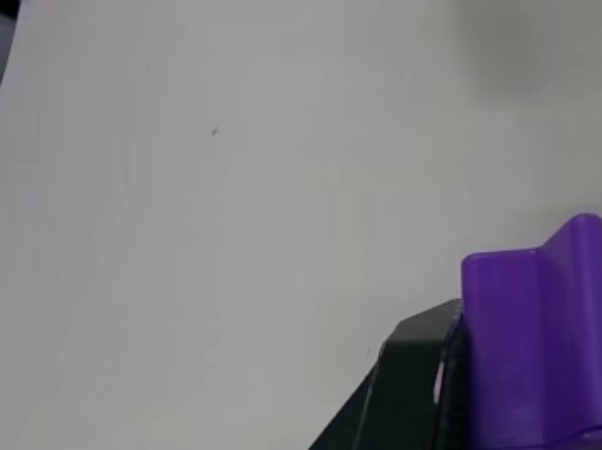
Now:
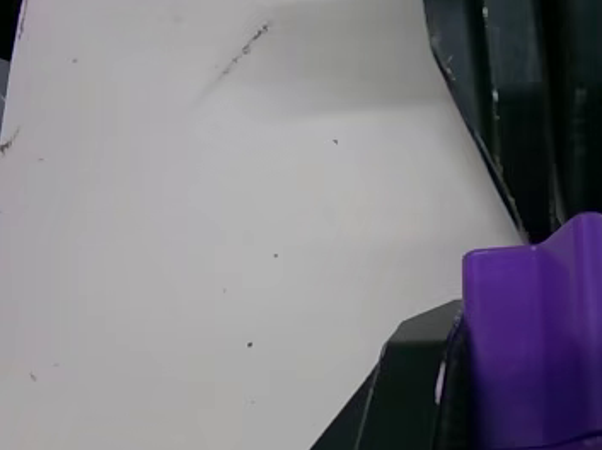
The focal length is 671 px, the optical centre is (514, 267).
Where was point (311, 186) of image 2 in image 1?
[275, 20]
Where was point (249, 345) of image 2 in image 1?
[213, 128]
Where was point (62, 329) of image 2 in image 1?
[61, 116]
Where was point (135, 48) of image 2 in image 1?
out of view
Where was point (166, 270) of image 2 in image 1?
[151, 76]
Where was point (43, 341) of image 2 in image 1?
[45, 124]
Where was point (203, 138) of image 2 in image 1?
out of view
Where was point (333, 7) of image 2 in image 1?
out of view
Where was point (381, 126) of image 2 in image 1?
out of view
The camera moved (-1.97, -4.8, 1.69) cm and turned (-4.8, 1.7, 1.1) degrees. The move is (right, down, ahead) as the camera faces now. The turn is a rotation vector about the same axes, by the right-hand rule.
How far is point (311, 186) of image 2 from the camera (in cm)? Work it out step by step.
Same point in image 1: (275, 20)
Lens distortion: small
With the camera's turn undone = (275, 20) rotated by (4.8, -1.7, -1.1) degrees = (238, -44)
Parallax in y = -44 − 186 = -230 px
Pixels from centre = -44 − 267 = -311 px
Depth = (focal length × move down − pixels from centre × move ahead) ÷ parallax = (671 × (-4.8) − (-311) × 1.69) ÷ (-230) = (-3220.8 − (-525.59)) ÷ (-230) = -2695.21 ÷ (-230) = 11.7 cm
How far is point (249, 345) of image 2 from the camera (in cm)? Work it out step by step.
Same point in image 1: (213, 128)
Lens distortion: small
With the camera's turn undone = (213, 128) rotated by (4.8, -1.7, -1.1) degrees = (179, 72)
Parallax in y = 72 − 345 = -273 px
Pixels from centre = 72 − 267 = -195 px
Depth = (focal length × move down − pixels from centre × move ahead) ÷ parallax = (671 × (-4.8) − (-195) × 1.69) ÷ (-273) = (-3220.8 − (-329.55)) ÷ (-273) = -2891.25 ÷ (-273) = 10.6 cm
